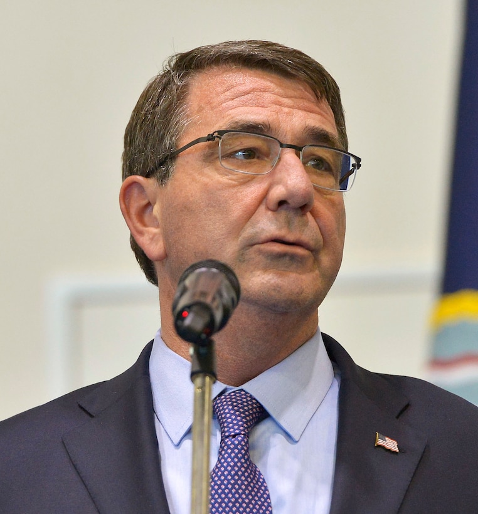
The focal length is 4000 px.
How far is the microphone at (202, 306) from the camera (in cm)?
296.9
